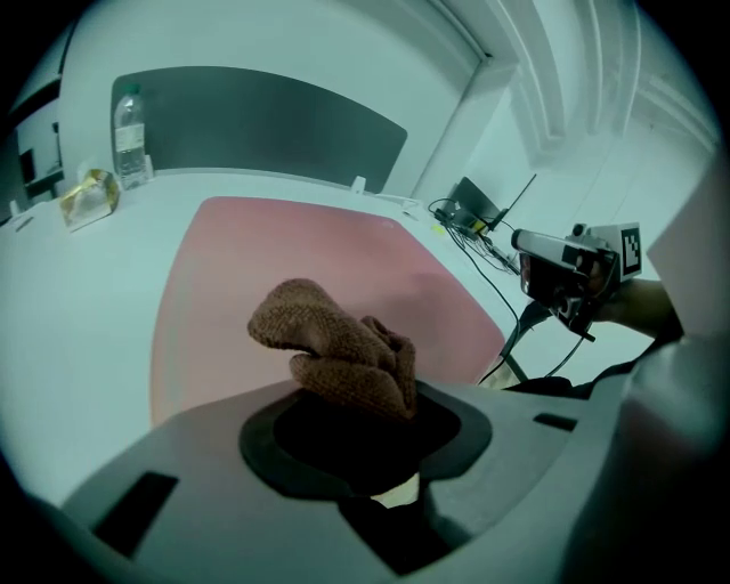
> What is the true 3D distance from point [236, 297] to point [368, 148]? Give it in centimeters. A rough figure will do. Digits only.
54
> What is the true 3D distance from point [300, 241] to point [453, 170]? Give it in centimeters. A rough figure will do. Digits only.
96
> What is the true 3D distance from point [387, 311] to point [483, 244]? Give it in centimeters. A rough figure will do. Digits only.
102
> Find the distance between point [432, 204] and the camera. Give it in centimeters. A rough figure will do. Digits only.
88
> how far away is point [368, 148] from the camera in this shot
Give it in centimeters. A rough figure will do. Digits only.
43
> If I'm looking through this camera, how far away is point [387, 311]? Give it in centimeters. A rough figure will do. Digits only.
19
> Is it more than 10 cm from the camera to point [300, 241]? Yes or no?
Yes
> Is point [236, 297] less than 20 cm from the camera? Yes or no?
Yes
